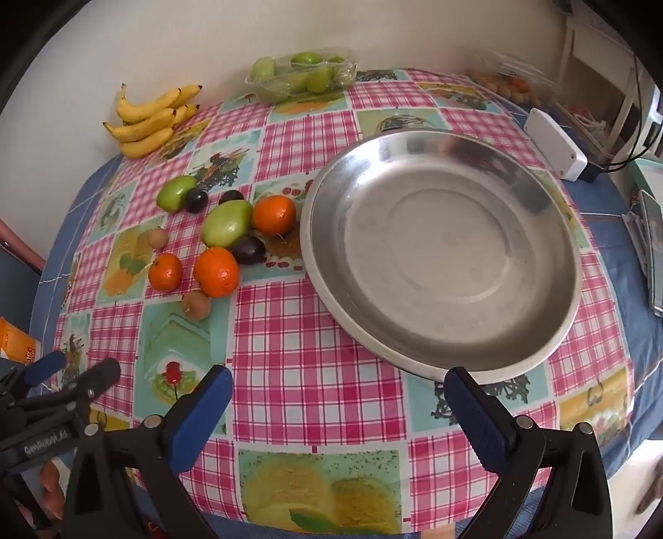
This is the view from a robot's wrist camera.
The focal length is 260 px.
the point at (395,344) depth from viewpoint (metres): 0.15
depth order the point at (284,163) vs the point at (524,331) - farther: point at (284,163)
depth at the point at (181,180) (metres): 0.24
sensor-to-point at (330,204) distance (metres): 0.20
